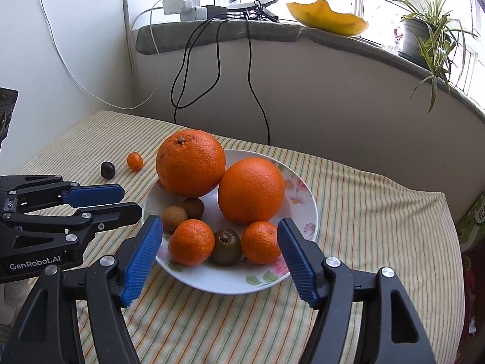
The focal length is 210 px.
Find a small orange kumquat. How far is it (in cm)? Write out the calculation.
Location: (134, 160)
Edge pixels: (130, 152), (139, 171)
Size in pixels = √((139 − 130)² + (171 − 152)²) = 21 px
Physical size ≈ 3.1 cm
Distance = focal length × physical size ÷ size in pixels = 210 × 3.1 ÷ 21 = 31.0 cm
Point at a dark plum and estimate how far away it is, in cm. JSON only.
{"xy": [107, 169], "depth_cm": 27.4}
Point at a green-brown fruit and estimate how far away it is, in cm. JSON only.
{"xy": [225, 246], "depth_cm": 16.8}
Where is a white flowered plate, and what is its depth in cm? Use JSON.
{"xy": [232, 281], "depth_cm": 15.0}
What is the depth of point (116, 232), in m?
0.211
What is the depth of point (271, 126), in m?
0.464
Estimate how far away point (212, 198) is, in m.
0.243
